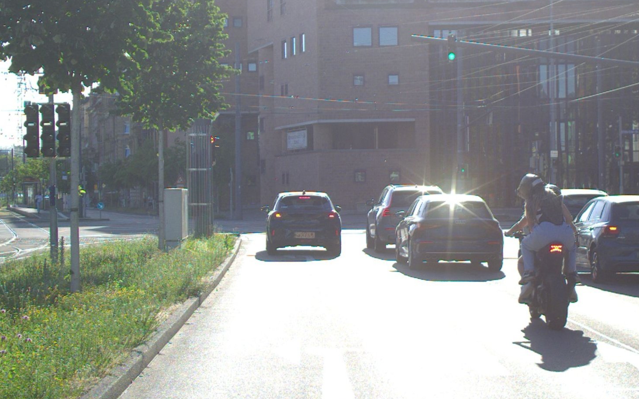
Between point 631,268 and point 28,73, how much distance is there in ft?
36.7

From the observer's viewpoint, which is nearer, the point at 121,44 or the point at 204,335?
the point at 204,335

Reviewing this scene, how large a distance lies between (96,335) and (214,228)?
26137 millimetres

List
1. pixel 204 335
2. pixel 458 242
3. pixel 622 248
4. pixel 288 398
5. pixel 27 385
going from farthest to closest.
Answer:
pixel 458 242 > pixel 622 248 > pixel 204 335 > pixel 288 398 > pixel 27 385

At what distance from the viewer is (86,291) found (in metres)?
17.9

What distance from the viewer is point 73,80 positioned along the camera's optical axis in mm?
17245

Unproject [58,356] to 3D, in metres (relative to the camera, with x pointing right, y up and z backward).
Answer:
(-1.91, -1.14, -10.94)

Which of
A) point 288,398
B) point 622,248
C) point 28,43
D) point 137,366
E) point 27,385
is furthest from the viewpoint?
point 622,248

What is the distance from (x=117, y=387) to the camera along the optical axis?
34.7ft

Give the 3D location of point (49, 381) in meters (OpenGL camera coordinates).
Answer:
(-1.84, -1.24, -10.22)

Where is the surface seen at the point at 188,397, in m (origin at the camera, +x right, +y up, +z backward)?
(-0.95, -1.42, -10.80)

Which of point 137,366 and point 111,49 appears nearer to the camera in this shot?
point 137,366

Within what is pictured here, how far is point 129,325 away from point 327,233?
20.3 m

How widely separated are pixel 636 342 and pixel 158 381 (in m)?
5.52

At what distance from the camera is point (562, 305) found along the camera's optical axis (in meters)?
15.8

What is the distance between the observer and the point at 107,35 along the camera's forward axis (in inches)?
681

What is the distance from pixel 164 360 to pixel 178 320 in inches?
113

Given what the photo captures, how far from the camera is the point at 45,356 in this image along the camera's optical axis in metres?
10.7

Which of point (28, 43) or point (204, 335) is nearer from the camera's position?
point (204, 335)

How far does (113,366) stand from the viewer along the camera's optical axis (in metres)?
11.4

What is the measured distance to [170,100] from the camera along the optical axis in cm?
2901

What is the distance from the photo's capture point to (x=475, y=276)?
1021 inches

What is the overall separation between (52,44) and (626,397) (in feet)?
27.7
